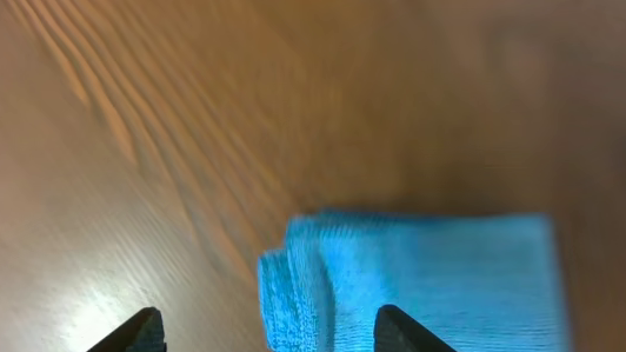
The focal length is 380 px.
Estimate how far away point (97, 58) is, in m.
0.289
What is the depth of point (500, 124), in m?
0.250
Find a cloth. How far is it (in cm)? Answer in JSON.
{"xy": [464, 270], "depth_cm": 19.8}
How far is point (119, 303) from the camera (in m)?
0.253
